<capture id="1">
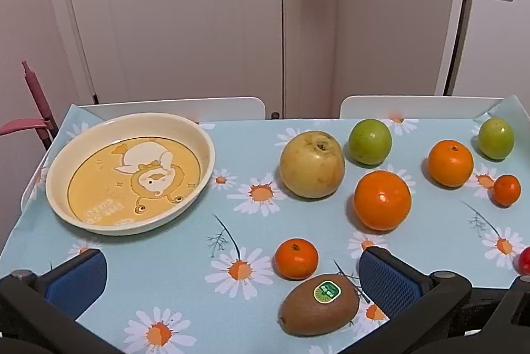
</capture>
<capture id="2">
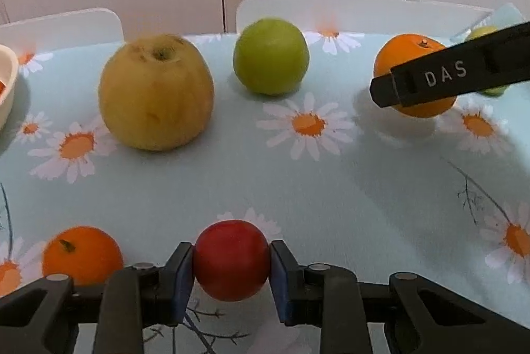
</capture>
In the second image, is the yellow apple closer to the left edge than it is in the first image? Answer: Yes.
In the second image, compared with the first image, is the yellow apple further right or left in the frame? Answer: Left.
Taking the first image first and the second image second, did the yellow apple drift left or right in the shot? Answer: Left.
